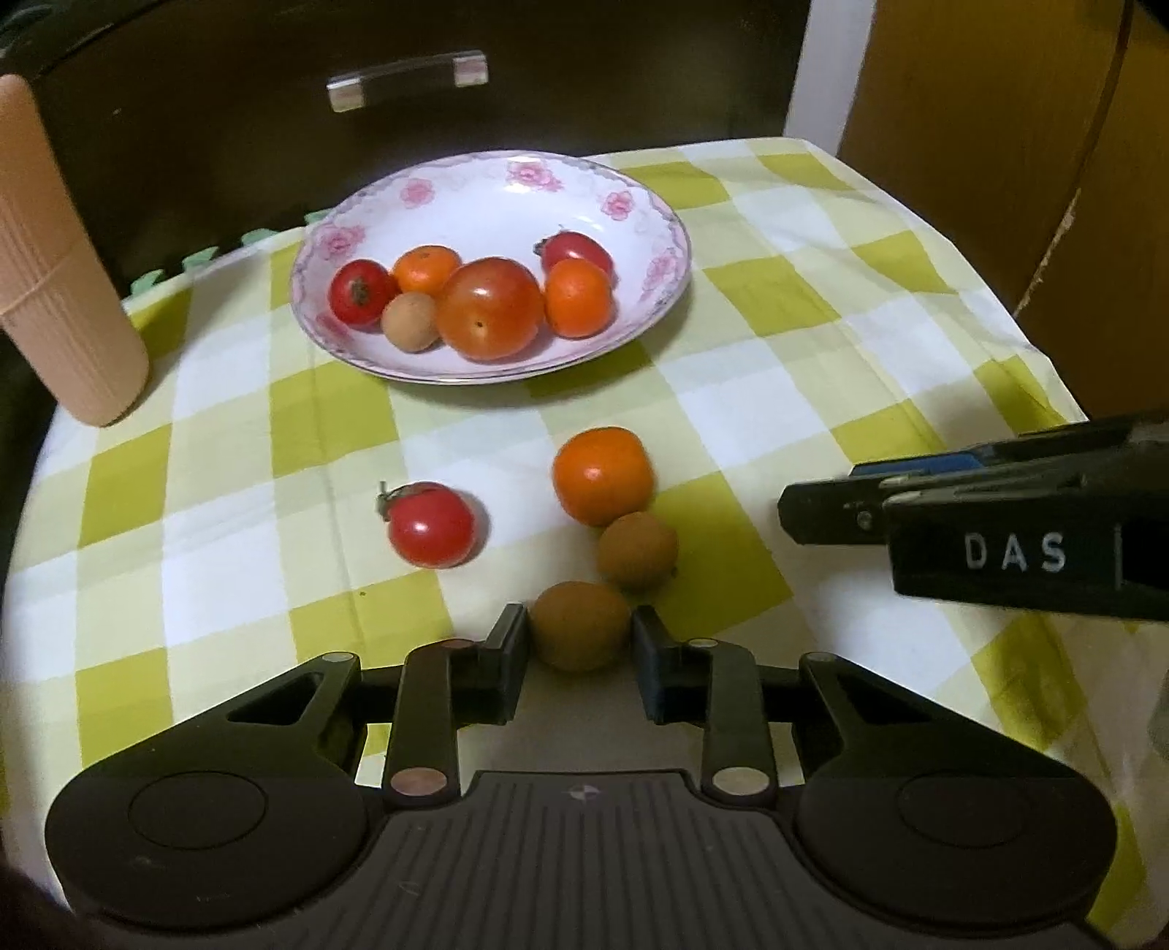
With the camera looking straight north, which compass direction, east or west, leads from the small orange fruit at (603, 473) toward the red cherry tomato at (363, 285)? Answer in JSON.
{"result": "west"}

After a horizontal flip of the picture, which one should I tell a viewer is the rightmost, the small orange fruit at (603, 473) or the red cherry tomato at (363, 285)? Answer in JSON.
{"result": "the red cherry tomato"}

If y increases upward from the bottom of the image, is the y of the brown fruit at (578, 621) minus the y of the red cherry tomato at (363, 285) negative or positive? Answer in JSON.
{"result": "negative"}

